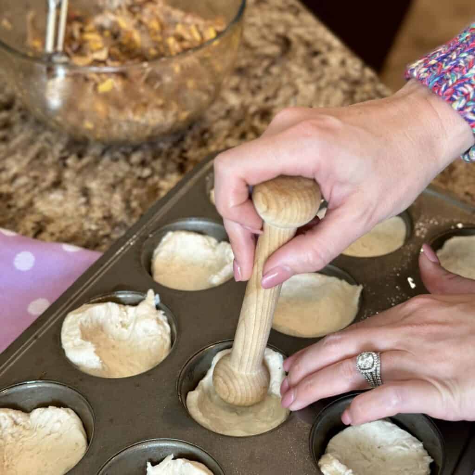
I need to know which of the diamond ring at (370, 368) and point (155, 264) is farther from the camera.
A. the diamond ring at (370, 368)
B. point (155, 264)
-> B
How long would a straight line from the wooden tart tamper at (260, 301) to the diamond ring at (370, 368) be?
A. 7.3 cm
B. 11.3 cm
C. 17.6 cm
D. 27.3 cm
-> A
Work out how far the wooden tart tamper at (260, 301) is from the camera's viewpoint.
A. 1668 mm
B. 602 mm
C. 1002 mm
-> B
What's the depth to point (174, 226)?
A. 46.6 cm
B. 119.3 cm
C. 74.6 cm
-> C
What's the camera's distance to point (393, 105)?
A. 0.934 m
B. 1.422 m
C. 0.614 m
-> C
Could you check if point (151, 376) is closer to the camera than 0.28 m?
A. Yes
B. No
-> B
